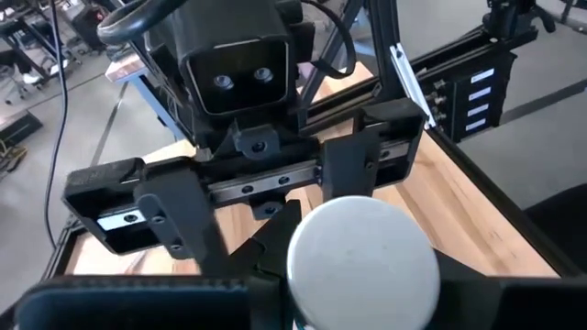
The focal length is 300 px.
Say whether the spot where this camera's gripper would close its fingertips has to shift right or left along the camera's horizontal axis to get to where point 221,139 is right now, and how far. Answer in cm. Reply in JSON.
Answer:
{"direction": "left", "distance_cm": 5.1}

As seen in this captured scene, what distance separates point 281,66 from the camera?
0.145 m

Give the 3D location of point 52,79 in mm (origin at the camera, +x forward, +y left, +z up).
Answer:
(4550, 3763, 1369)

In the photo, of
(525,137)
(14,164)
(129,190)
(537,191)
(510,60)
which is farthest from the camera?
(14,164)

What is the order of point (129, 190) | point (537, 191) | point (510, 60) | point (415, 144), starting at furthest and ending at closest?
point (537, 191)
point (510, 60)
point (415, 144)
point (129, 190)

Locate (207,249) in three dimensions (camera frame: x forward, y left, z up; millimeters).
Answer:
(155, 46, -43)

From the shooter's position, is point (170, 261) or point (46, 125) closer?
point (170, 261)

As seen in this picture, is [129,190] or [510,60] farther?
[510,60]

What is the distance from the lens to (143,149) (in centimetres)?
259.4

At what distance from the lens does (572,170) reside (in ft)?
4.411

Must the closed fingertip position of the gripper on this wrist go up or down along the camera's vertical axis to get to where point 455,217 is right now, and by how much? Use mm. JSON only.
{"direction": "down", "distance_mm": 48}

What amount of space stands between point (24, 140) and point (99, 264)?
14.606 ft

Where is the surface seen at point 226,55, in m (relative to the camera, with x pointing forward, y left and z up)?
(0.131, 0.031, 0.049)

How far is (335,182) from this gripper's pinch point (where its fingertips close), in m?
0.048

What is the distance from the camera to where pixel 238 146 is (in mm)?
154

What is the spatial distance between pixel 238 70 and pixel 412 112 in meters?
0.097

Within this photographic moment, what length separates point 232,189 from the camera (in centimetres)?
16.4

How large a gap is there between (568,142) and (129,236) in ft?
6.330

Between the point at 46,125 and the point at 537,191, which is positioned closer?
the point at 537,191

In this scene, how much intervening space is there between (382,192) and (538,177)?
4.447ft

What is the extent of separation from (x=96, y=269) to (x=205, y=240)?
21.18 inches

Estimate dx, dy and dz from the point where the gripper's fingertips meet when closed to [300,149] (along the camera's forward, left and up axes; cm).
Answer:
(6.1, 0.7, 2.9)

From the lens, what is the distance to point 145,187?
0.138m

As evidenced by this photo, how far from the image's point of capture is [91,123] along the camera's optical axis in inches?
136.52

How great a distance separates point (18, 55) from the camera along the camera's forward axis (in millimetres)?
4261

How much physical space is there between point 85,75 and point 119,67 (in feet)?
12.732

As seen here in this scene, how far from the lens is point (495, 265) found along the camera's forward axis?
34.1 centimetres
